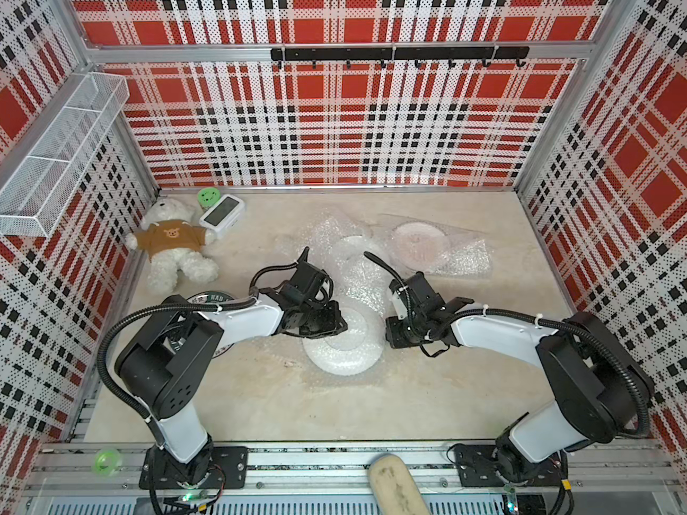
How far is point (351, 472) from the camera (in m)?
0.757
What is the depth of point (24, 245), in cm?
74.2
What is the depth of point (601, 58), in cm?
90.5
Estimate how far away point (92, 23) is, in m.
0.876
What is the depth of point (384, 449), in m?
0.781
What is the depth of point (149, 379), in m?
0.470
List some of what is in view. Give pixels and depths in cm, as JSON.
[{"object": "pink plate in wrap", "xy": [420, 246], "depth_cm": 108.5}, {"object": "black hook rail", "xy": [382, 56], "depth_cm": 91.1}, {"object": "beige teddy bear", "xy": [176, 243], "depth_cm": 101.3}, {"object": "wooden brush handle", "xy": [403, 506], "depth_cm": 67.2}, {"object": "white green small device", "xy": [218, 219], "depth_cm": 109.5}]
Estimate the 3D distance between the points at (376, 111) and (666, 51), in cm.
60.9
